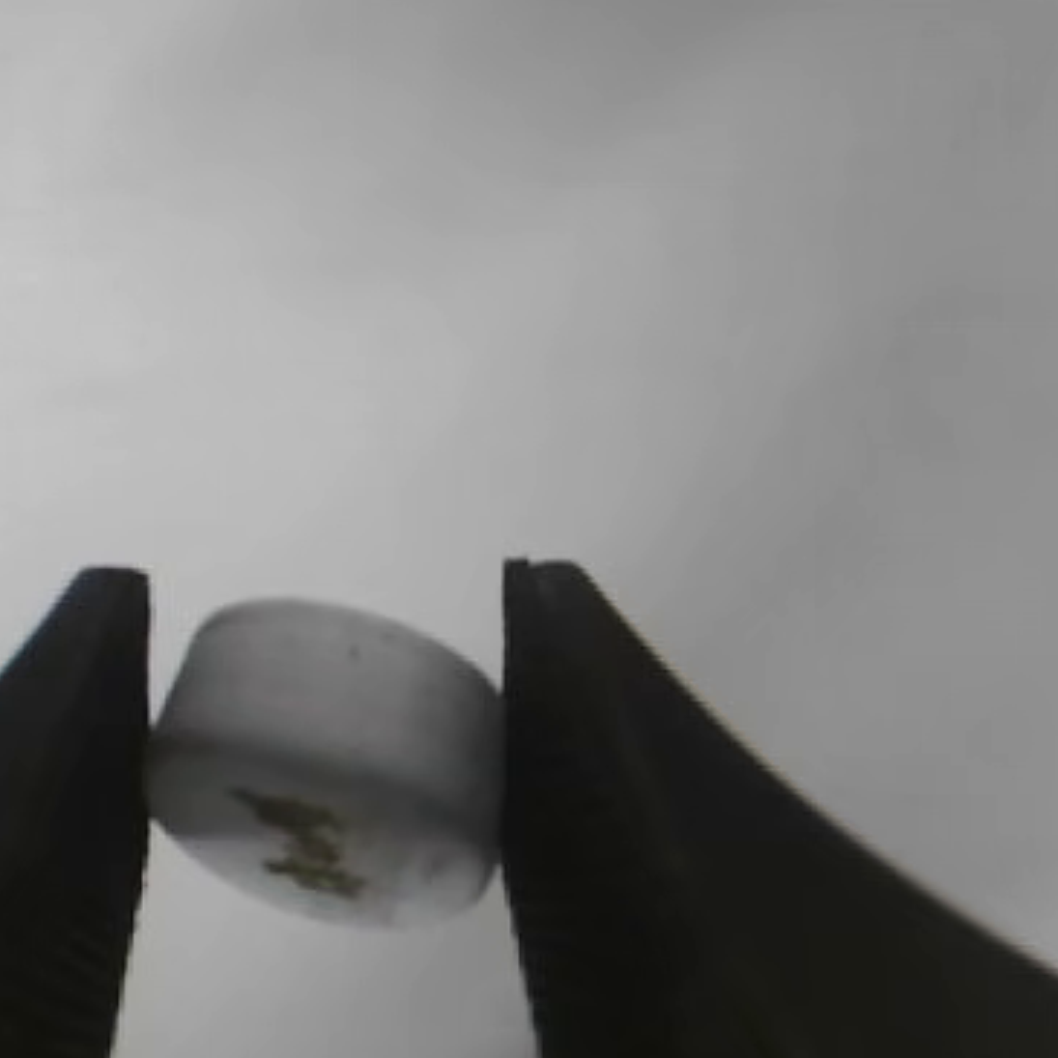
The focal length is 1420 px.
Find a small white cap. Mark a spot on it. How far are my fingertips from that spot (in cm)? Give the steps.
Where the fingertips would meet: pixel (332, 669), depth ≈ 12.1 cm
Small white cap: pixel (326, 760), depth ≈ 10.2 cm
Ahead = object depth - fingertip depth = 10.2 - 12.1 = -1.9 cm
Right of the fingertips ≈ 0.0 cm
Down from the fingertips ≈ 0.3 cm
Distance = √(ahead² + right² + down²) = √((-1.9)² + 0.0² + 0.3²) = 1.9 cm
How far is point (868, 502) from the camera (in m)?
0.256
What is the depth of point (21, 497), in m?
0.266
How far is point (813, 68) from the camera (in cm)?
23.3
